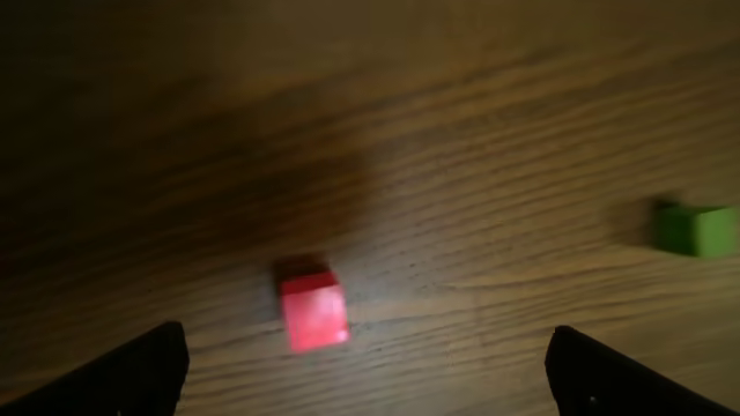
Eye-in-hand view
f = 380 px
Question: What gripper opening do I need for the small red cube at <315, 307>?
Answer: 2.7 cm

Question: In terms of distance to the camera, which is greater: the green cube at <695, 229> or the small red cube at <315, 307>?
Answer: the green cube

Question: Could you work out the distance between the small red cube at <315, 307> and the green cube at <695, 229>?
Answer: 21.5 cm

